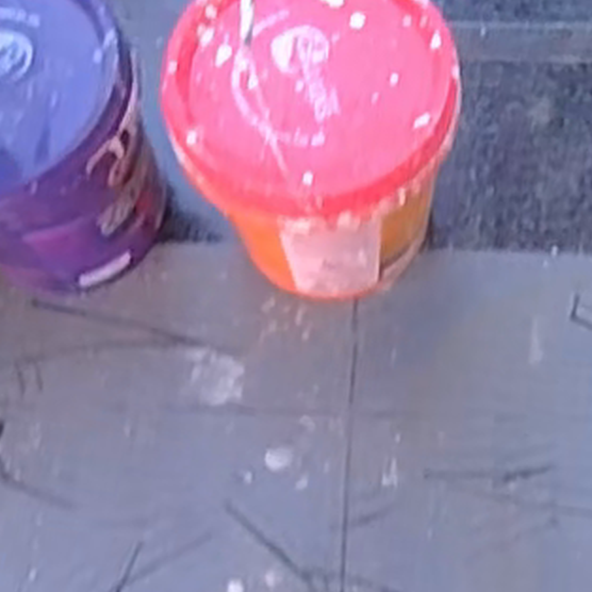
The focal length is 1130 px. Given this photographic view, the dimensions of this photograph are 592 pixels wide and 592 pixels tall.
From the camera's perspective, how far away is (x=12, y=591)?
138.6 cm

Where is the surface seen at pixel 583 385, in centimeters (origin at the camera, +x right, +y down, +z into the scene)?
(36.0, 11.2, 139.7)

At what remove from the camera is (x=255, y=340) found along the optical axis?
1.460 meters

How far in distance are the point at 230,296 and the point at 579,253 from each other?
458mm

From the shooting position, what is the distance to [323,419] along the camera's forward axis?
4.681 feet

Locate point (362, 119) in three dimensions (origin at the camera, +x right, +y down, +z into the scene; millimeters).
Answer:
(70, -184, 1178)

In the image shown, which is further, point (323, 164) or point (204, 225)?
point (204, 225)

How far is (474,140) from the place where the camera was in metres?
1.525

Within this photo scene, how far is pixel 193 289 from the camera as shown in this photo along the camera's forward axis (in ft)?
4.881

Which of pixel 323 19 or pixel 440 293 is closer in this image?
pixel 323 19

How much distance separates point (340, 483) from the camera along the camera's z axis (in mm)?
1394

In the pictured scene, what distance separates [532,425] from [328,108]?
48.6cm

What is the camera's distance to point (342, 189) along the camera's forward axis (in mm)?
1157

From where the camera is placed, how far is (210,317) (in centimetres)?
147.5

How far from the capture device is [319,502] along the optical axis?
4.557 ft

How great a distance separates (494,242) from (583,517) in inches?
14.53

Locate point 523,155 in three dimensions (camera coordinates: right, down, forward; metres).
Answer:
(0.308, -0.190, 1.512)

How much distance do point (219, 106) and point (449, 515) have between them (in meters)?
0.559

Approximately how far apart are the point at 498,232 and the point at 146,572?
61.4 cm

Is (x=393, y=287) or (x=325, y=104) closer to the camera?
(x=325, y=104)

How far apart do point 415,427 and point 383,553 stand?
160 mm
